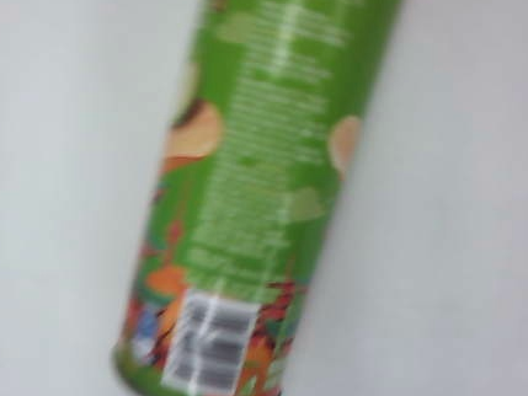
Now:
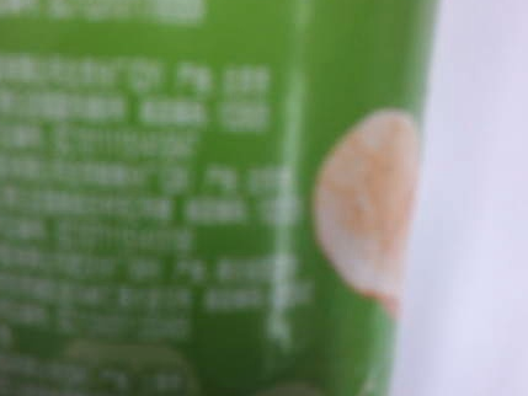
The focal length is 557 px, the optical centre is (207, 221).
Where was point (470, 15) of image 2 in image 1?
out of view
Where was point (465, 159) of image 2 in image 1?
out of view
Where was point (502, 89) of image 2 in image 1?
out of view
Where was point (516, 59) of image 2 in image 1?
out of view
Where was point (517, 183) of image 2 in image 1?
out of view
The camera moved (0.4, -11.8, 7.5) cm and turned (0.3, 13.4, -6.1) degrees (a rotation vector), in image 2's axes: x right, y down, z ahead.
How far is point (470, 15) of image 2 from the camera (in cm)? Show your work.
In image 1: out of view, so can't triangulate
Estimated depth: about 13.1 cm
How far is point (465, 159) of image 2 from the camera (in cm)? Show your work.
In image 1: out of view, so can't triangulate
Estimated depth: about 13.4 cm
